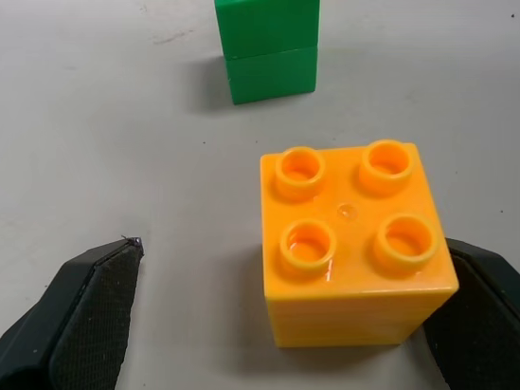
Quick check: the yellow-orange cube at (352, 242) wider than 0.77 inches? yes
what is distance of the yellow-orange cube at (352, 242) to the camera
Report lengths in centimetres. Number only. 7
